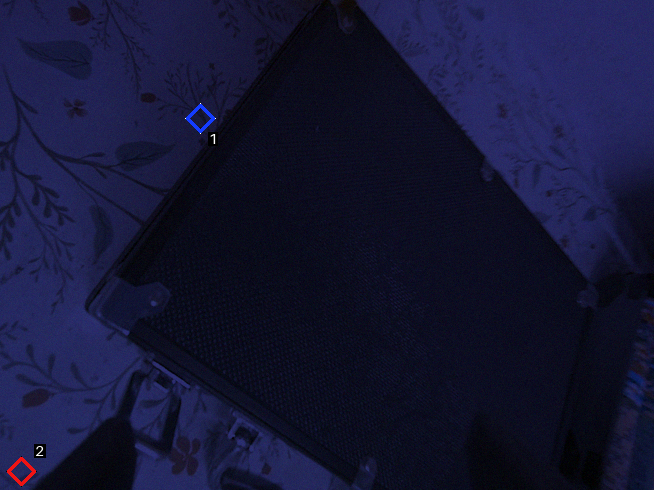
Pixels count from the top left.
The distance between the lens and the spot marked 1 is 237 millimeters.
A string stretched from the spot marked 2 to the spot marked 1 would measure 183 millimeters.
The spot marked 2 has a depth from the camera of 190 millimeters.
